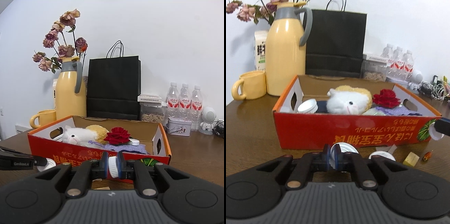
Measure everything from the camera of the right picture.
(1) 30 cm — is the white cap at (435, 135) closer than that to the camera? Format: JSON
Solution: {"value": true}
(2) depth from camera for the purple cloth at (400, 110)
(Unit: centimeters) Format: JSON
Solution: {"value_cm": 25.7}
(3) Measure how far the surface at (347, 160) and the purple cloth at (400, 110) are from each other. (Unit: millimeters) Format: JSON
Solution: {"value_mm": 209}
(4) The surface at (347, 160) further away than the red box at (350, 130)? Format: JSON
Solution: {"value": false}
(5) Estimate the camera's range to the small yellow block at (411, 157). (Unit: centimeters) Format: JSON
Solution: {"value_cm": 18.7}
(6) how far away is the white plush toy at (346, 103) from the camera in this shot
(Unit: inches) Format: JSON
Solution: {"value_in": 8.6}
